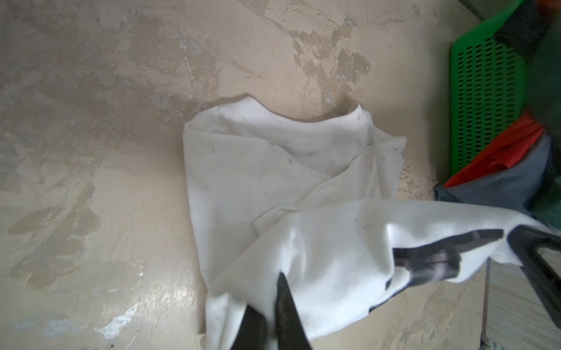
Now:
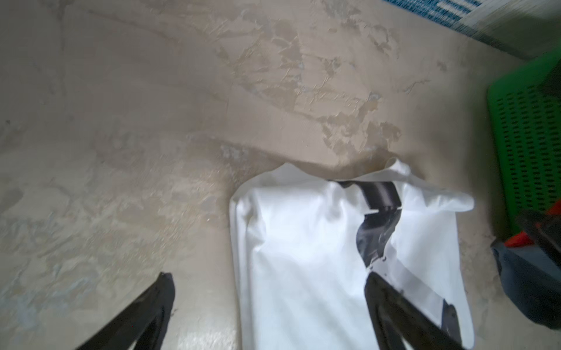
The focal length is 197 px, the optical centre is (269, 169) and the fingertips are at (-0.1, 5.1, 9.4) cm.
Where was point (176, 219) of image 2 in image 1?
[121, 108]
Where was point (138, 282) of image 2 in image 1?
[73, 170]
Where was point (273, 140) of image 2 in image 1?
[238, 43]
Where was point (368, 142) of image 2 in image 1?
[338, 70]
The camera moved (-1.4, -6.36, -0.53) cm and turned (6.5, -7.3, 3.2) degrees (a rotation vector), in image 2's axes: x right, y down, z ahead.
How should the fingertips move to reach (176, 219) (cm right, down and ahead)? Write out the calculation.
Same point in image 1: (121, 108)
Lens distortion: small, but non-square pixels can throw off triangulation
Depth by eye ~ 17.8 cm
Right of the camera ~ -8.4 cm
Down from the camera ~ 4.3 cm
From the fingertips = (right, down, depth) - fingertips = (-8.4, 4.3, 17.8) - (-0.1, 5.1, 9.4) = (-8.3, -0.8, 8.4) cm
Is that point where the fingertips would close? no
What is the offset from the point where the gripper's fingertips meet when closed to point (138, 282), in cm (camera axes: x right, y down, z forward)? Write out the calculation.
Same point in image 1: (73, 170)
Lens distortion: small, but non-square pixels can throw off triangulation
Depth by eye ~ 16.5 cm
Right of the camera ~ -11.0 cm
Down from the camera ~ 8.9 cm
From the fingertips = (right, down, depth) - fingertips = (-11.0, 8.9, 16.5) - (-0.1, 5.1, 9.4) = (-10.9, 3.8, 7.1) cm
Is that point where the fingertips would close? no
